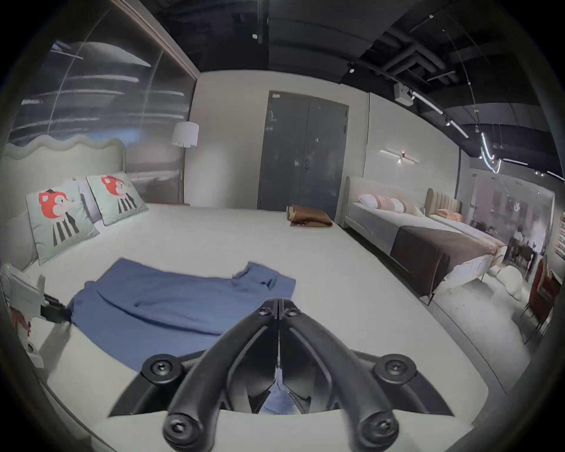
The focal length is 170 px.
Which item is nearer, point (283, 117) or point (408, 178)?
point (283, 117)

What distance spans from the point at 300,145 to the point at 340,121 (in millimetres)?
895

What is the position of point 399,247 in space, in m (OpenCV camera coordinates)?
(1.214, 0.207, 1.455)

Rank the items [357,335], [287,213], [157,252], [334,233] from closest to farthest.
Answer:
[357,335]
[157,252]
[334,233]
[287,213]

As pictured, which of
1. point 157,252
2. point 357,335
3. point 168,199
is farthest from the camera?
point 168,199

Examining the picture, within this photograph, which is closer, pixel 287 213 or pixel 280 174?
pixel 287 213

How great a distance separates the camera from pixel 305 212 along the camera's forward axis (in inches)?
42.13

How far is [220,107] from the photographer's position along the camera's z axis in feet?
7.510

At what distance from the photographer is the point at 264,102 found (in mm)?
2335

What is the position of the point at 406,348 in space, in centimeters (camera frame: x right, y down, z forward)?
(27.5, 27.0, 23.8)

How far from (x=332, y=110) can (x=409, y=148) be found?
1921 mm

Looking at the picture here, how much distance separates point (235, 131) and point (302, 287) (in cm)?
280.7

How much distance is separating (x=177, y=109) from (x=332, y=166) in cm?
281.1

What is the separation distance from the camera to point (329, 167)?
2.784 meters

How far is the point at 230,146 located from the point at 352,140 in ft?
7.068

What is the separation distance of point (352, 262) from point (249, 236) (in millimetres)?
468

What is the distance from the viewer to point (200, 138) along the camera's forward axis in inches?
95.00

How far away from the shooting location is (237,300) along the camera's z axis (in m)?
0.366

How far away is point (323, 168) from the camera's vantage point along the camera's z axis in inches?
109.62

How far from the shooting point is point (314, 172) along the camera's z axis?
2797 millimetres

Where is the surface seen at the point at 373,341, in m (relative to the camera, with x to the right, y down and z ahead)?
(0.198, 0.249, 0.272)

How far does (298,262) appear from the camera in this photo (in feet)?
1.950

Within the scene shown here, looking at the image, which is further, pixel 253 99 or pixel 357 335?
pixel 253 99
